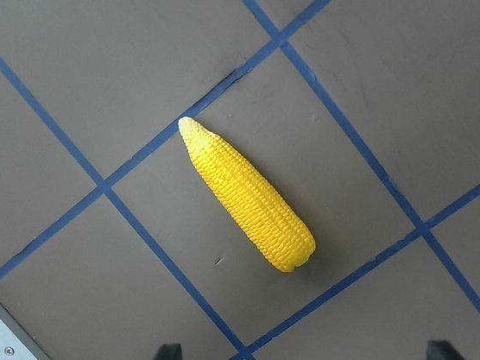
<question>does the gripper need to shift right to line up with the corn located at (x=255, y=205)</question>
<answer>No</answer>
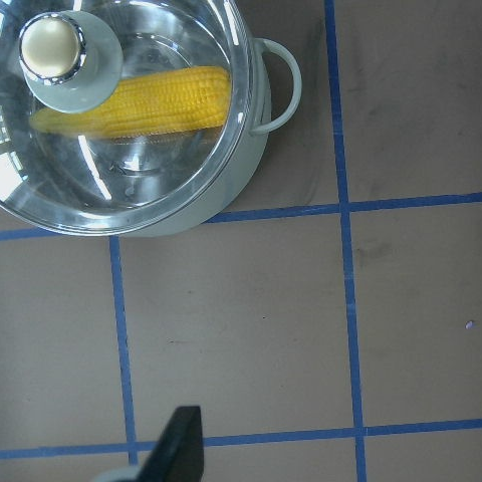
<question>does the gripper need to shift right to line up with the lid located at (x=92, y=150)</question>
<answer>No</answer>
